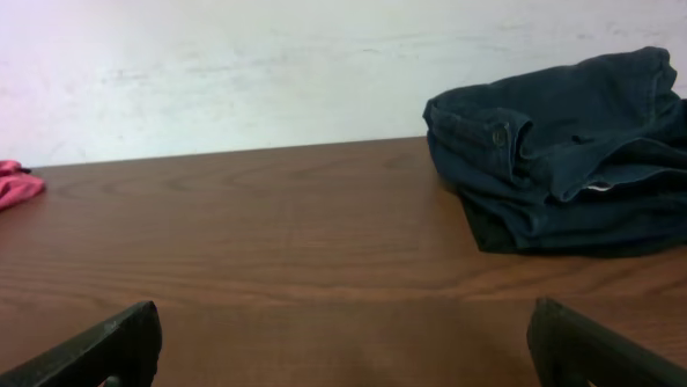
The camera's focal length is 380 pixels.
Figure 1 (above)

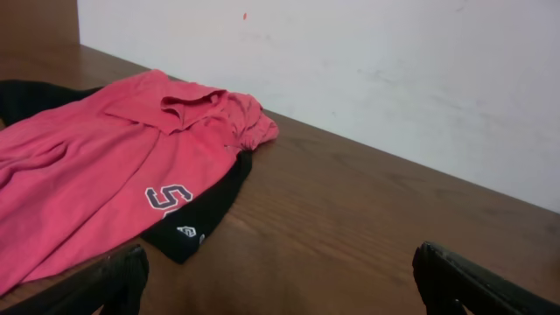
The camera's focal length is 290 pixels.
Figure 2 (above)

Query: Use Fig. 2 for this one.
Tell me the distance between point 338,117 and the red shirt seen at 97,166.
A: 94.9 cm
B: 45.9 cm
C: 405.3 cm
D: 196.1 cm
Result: B
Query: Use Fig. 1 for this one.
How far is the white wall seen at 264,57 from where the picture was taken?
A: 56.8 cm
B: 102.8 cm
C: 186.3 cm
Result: A
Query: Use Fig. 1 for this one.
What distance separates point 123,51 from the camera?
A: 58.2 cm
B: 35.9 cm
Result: A
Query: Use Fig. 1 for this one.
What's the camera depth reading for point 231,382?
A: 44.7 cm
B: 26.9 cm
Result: B
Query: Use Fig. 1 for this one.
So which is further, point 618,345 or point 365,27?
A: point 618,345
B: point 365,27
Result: B
